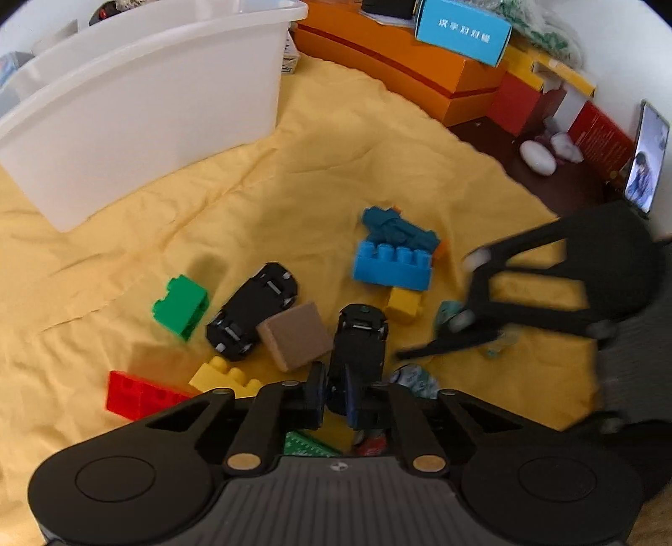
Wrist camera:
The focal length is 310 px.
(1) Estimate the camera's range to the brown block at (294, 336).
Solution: 158 mm
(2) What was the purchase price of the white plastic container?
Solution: The photograph cannot show its price.
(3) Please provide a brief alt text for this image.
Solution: A black gripper reaches toward scattered toys on a rumpled yellow cloth.
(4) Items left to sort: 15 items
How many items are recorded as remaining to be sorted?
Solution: 15 items
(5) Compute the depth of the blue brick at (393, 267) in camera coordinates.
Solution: 194 mm
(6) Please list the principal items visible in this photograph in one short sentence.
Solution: The photograph shows toy bricks, black toy cars, a white plastic bin, several boxes, a phone and black gripper parts on or around a yellow cloth.
